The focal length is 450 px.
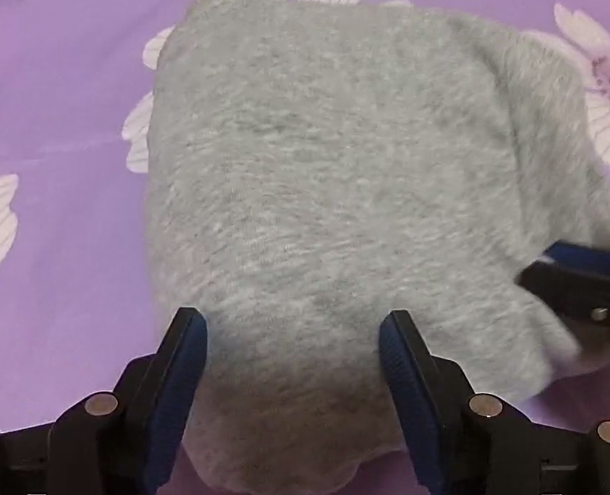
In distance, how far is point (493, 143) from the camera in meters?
0.182

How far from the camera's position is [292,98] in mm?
164

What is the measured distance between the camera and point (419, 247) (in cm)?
14.2

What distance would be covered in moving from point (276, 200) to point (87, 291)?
0.101m

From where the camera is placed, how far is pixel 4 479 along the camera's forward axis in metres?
0.059

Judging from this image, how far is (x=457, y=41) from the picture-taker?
20.2 cm

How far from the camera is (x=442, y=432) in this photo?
74mm

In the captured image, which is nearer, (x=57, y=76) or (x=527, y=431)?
(x=527, y=431)

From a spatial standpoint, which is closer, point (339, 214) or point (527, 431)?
point (527, 431)

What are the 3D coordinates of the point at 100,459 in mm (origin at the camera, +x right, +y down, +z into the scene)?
(-34, 37, 64)

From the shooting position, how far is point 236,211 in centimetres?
13.3

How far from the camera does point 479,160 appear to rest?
17.8 centimetres

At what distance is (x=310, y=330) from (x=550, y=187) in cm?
12.5

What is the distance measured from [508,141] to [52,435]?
19.6 centimetres

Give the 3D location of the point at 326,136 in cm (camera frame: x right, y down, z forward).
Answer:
(0.8, -4.0, 15.8)

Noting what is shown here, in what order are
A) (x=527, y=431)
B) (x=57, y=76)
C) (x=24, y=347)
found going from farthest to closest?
(x=57, y=76), (x=24, y=347), (x=527, y=431)

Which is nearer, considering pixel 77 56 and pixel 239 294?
pixel 239 294

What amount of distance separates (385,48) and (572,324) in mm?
152

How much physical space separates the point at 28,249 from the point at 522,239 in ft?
0.723

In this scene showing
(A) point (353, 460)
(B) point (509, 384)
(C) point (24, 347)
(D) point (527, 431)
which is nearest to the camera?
(D) point (527, 431)

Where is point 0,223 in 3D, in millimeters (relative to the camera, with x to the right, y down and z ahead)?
(-161, -9, 197)

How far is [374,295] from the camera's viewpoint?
0.126 metres

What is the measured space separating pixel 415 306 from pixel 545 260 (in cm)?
6.7
